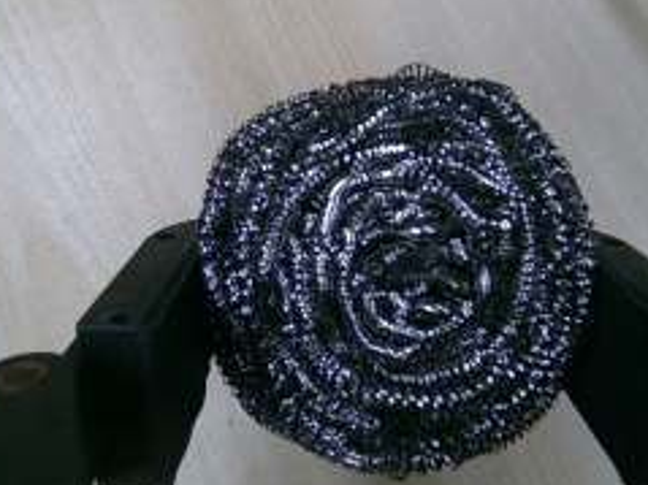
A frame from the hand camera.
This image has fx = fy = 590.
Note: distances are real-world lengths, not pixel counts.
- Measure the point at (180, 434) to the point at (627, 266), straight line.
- approximately 6.3 cm
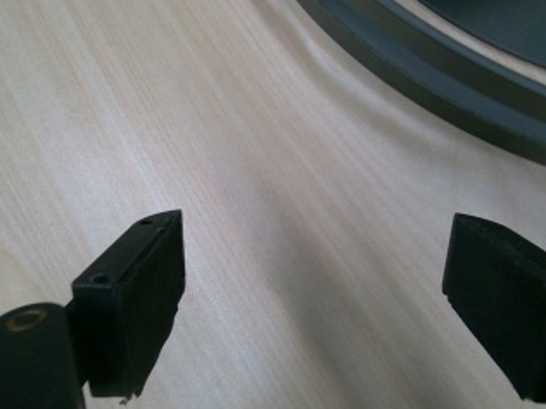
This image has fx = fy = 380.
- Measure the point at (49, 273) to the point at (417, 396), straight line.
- approximately 15.1 cm
